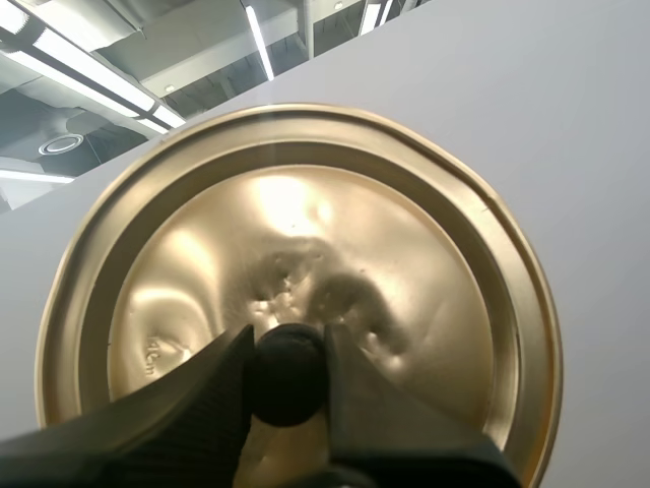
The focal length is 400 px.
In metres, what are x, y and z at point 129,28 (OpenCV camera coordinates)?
(-0.624, -0.658, 1.201)

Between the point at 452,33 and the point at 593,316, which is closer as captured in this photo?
the point at 593,316

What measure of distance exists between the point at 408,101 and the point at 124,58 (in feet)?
4.197

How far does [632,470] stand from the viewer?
31.8 centimetres

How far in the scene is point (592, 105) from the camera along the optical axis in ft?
1.280

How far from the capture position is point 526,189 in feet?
1.235

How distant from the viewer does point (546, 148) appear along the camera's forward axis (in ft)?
1.259

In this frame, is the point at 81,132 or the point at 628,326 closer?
the point at 628,326

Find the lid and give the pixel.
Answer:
(306, 225)

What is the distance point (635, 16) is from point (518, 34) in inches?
4.78

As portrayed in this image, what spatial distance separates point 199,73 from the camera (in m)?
1.535

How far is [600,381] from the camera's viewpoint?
0.337 meters

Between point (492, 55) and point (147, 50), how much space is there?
1.288 m

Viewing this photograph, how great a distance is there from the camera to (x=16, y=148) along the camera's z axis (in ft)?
4.270

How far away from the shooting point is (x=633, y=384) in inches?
13.18

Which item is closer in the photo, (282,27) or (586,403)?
(586,403)

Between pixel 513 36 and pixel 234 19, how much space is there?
1.220 metres

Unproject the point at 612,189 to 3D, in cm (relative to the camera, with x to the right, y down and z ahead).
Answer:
(26.5, -5.0, 36.9)
